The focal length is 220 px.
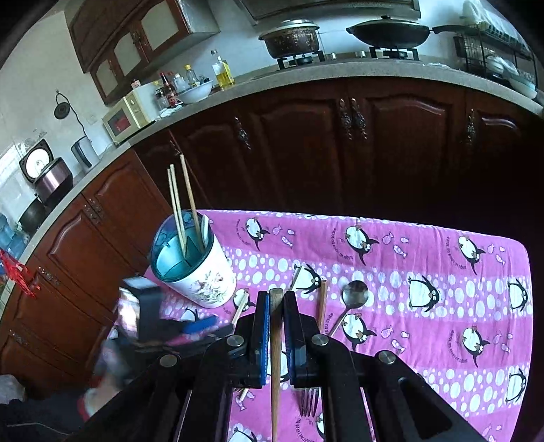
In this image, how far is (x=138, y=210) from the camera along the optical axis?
116.0 centimetres

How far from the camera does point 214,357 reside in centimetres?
6.2

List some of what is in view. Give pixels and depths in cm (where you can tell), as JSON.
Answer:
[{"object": "fork", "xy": [309, 401], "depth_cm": 19.8}, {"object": "brown chopstick", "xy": [276, 345]}, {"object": "cup", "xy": [196, 272], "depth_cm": 28.4}, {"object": "cloth", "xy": [444, 261], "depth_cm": 24.6}]

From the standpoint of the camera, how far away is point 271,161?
0.865 metres

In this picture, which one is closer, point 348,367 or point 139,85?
point 348,367

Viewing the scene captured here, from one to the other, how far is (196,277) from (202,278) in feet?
0.035

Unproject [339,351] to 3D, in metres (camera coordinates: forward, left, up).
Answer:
(0.064, -0.025, -0.046)

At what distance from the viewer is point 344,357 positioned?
0.200 ft

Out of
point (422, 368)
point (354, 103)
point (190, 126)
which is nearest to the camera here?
point (422, 368)

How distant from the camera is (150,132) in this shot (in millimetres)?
931

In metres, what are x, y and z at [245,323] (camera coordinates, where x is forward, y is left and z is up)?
(0.088, 0.012, -0.045)

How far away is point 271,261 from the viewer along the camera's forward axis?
1.278 ft

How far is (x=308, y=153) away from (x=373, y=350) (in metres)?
0.695

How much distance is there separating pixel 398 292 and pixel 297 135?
0.638 metres

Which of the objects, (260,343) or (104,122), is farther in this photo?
(104,122)

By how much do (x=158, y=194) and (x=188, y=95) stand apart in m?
0.727

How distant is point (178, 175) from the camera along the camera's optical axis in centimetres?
111.2

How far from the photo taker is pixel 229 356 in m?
0.064
